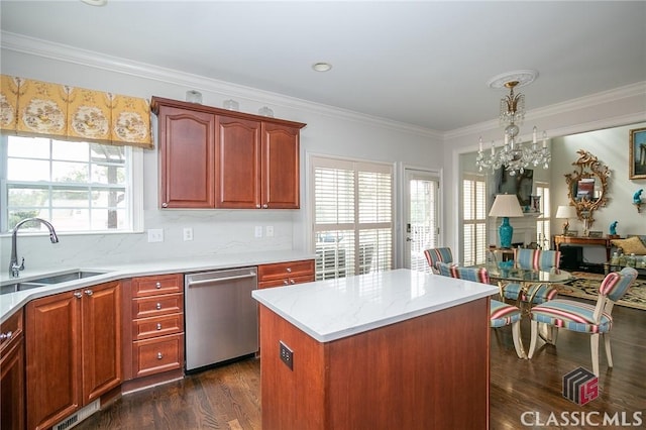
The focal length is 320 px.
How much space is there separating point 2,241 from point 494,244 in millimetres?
6848

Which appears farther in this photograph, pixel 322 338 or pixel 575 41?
pixel 575 41

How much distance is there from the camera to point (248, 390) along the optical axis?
240cm

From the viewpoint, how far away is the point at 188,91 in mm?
3008

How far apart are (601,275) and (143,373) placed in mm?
8413

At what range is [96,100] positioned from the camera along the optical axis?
255cm

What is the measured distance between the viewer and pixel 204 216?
314 cm

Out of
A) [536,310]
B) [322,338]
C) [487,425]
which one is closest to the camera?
[322,338]

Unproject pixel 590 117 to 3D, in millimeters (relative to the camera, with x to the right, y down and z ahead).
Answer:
(3065, -1114, 3652)

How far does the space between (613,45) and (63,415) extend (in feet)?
15.2

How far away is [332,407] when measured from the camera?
1209mm

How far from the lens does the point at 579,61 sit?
276 cm

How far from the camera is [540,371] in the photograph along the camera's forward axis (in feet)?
8.63

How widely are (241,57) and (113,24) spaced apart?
2.95 feet

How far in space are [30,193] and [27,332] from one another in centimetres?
129

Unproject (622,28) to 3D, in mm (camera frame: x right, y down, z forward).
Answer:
(2136, -1329, 2279)

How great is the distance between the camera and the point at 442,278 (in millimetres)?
2043

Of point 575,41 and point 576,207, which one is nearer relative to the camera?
point 575,41

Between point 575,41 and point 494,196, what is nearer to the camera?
point 575,41

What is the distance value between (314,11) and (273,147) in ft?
4.49

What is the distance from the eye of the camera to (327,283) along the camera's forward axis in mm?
1910

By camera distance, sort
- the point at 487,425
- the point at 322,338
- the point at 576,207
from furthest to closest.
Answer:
the point at 576,207
the point at 487,425
the point at 322,338

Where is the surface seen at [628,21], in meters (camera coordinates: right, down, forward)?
(2.10, -1.33, 2.19)
